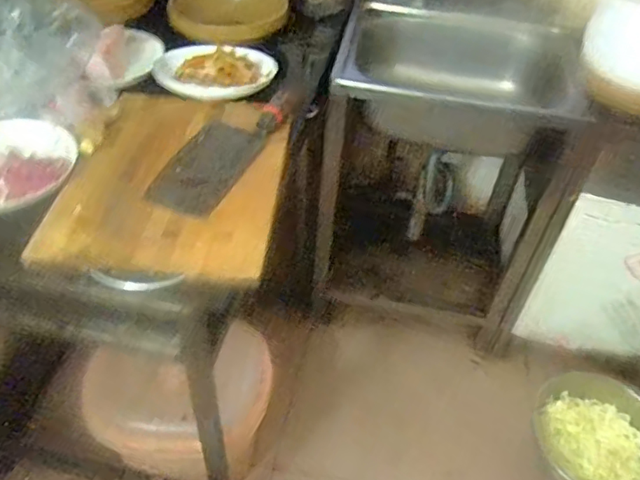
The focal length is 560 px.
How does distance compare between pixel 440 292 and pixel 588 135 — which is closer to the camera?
pixel 588 135

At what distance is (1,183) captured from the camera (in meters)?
0.746

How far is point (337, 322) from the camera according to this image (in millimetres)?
1563

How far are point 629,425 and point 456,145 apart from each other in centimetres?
86.6

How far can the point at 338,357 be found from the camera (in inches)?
58.07

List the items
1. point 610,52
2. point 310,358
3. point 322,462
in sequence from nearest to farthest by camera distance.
point 610,52 < point 322,462 < point 310,358

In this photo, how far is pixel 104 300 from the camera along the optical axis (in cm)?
68.3

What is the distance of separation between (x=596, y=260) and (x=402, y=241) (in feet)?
1.794

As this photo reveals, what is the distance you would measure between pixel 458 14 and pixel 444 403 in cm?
99.1

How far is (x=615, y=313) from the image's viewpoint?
1406 millimetres

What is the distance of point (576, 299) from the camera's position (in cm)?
141.0

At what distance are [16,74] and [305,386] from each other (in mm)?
920

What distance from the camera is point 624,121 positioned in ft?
3.500

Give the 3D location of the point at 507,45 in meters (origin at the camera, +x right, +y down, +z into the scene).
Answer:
(0.449, -0.466, 1.350)

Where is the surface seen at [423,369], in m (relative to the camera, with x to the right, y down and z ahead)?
(0.287, 0.356, 1.553)

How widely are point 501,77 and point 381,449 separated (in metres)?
0.961

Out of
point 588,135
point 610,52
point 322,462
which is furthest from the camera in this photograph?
point 322,462

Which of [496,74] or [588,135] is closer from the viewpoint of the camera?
[588,135]

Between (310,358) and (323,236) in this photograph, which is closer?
(310,358)

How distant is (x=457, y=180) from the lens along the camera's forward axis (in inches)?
65.16

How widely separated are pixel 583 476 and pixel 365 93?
1017 mm

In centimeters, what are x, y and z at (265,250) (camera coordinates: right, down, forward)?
(-6.7, 1.2, 68.6)

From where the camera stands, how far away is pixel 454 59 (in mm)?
1392
